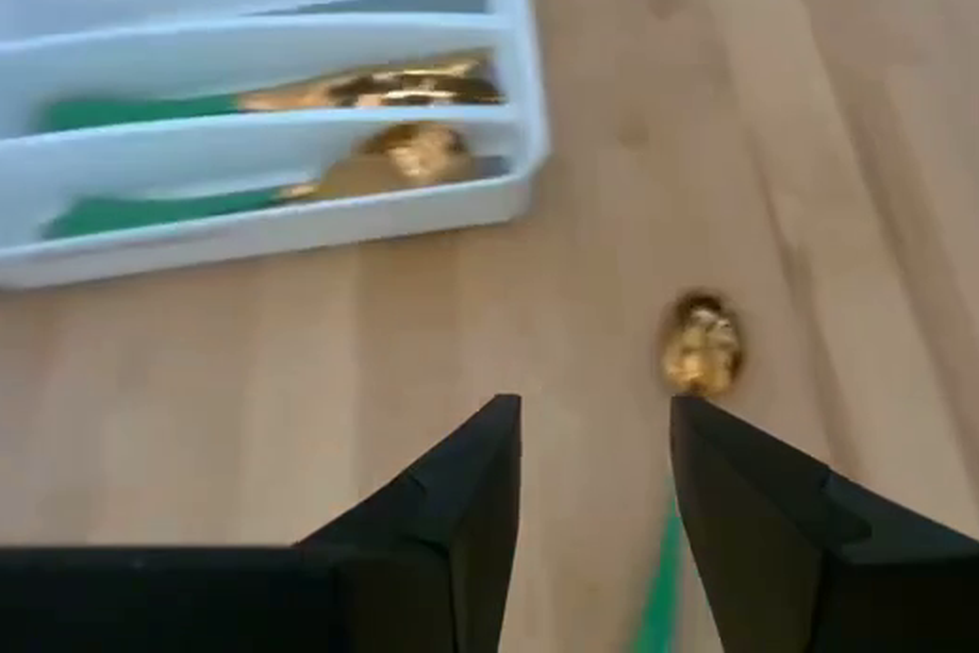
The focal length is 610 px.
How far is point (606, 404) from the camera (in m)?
0.247
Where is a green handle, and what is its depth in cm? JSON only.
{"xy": [76, 114], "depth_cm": 30.6}
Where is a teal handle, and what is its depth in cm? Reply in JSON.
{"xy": [659, 621], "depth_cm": 21.5}
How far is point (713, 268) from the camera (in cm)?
26.7
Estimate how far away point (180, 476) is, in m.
0.248
